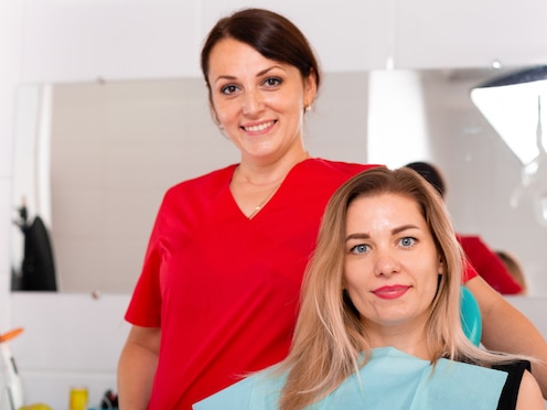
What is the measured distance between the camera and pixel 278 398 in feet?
4.58

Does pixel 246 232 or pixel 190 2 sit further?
pixel 190 2

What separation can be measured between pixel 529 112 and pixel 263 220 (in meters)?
0.93

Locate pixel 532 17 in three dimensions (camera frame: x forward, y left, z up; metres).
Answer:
(2.17, -0.63, 0.46)

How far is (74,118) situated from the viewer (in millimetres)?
2514

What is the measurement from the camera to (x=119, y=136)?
2.48m

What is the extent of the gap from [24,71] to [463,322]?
1.62m

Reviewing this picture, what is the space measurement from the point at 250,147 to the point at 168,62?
95 cm

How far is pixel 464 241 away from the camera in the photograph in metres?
2.15

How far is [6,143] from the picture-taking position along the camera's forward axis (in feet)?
8.39

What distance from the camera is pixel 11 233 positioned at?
2532 mm

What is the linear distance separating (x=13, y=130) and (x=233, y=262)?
49.8 inches

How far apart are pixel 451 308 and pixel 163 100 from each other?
1.27 meters

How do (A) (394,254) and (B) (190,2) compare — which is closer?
(A) (394,254)

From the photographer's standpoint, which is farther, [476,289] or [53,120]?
[53,120]

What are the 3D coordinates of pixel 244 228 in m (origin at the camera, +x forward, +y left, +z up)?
(1.56, 0.05, -0.04)

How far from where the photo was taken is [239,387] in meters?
1.42

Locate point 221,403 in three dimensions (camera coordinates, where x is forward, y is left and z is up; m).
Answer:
(1.40, 0.08, -0.32)

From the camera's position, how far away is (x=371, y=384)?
1.38 m

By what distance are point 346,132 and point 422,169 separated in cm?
22

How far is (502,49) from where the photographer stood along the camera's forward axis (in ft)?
7.17
